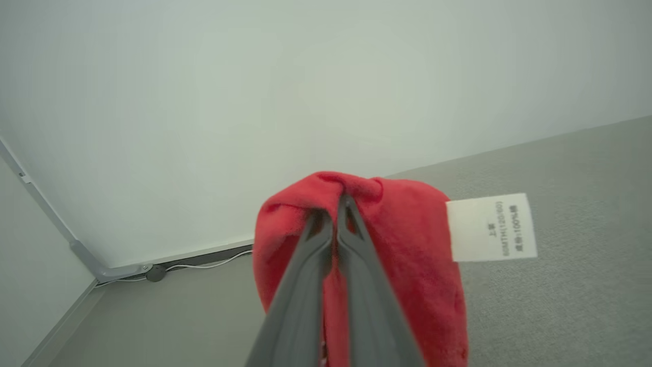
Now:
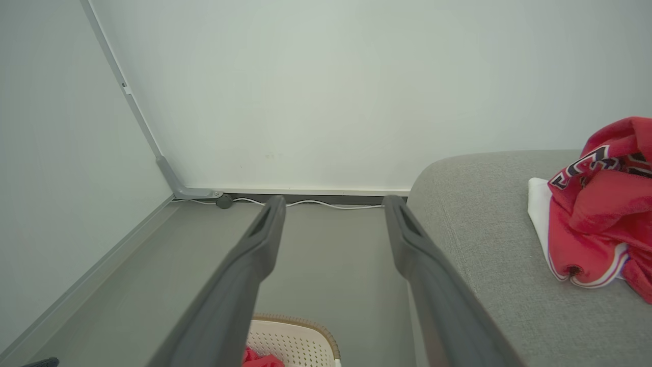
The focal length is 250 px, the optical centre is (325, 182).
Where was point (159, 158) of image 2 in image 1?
[73, 243]
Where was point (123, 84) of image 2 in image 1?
[20, 174]
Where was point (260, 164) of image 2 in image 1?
[188, 226]
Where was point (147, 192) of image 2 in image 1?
[64, 284]
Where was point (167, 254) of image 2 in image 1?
[95, 348]
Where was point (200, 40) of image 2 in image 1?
[101, 117]
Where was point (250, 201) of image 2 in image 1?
[185, 266]
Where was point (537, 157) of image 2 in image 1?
[413, 173]
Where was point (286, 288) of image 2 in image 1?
[231, 351]
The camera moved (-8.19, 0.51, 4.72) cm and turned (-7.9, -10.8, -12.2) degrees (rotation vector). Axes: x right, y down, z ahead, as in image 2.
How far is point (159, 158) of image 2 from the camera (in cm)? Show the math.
In image 1: (73, 243)
Lens distortion: too large to triangulate
Estimated depth ≈ 89.1 cm
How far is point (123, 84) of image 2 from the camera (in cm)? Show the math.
In image 1: (20, 174)
Lens distortion: too large to triangulate
Estimated depth ≈ 75.9 cm
